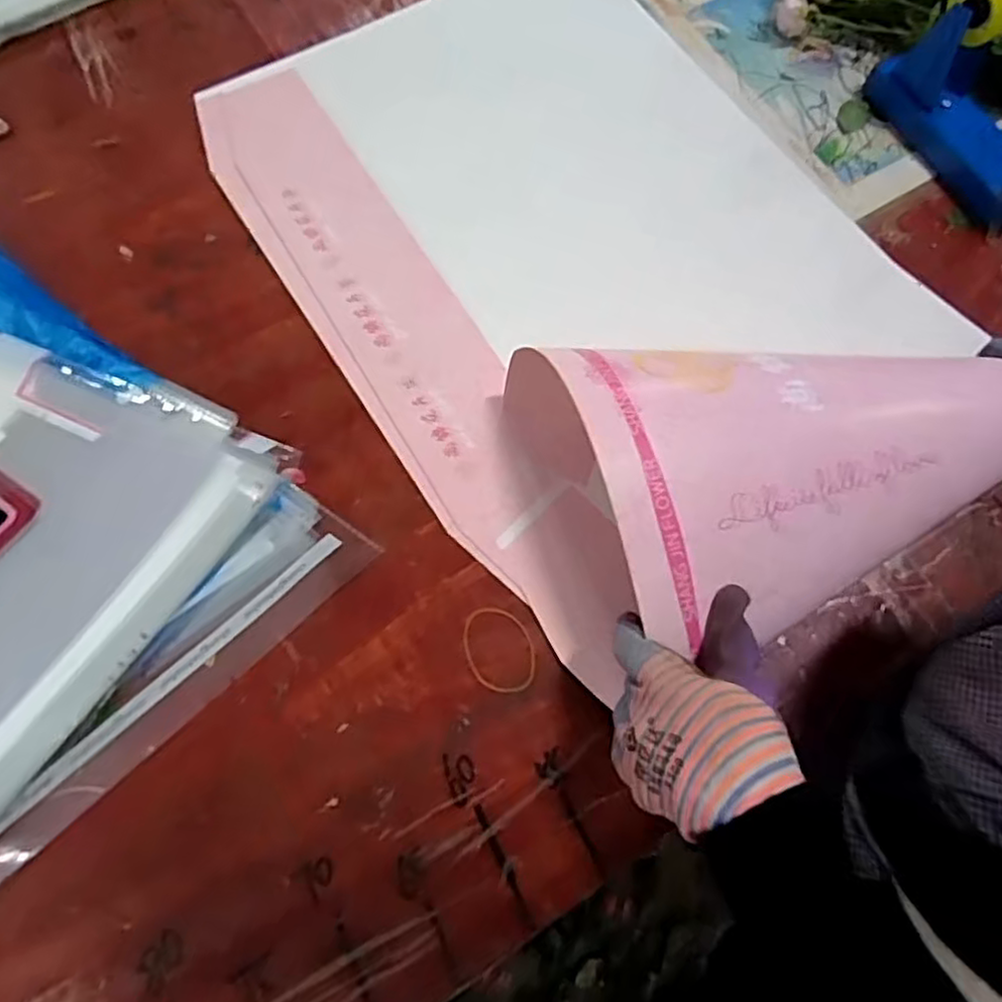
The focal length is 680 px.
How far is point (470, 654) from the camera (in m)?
0.469
